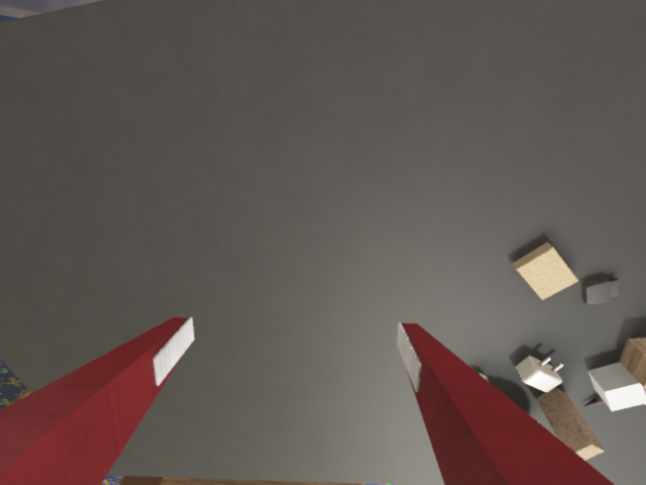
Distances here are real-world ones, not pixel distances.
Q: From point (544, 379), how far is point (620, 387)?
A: Roughly 0.079 m.
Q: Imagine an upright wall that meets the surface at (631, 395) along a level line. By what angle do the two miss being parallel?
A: Roughly 90 degrees.
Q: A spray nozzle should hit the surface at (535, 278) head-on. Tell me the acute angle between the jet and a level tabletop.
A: Roughly 90 degrees.
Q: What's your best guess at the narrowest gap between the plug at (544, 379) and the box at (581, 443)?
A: Roughly 0.030 m.
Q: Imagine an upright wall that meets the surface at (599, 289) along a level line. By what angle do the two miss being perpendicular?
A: Roughly 1 degree.
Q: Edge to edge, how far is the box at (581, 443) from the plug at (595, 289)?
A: Roughly 0.140 m.
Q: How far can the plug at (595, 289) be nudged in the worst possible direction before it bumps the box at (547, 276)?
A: Roughly 0.016 m.
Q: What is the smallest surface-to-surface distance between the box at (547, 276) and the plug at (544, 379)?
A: Roughly 0.087 m.
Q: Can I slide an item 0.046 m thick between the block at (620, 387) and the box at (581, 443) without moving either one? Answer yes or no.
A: No.
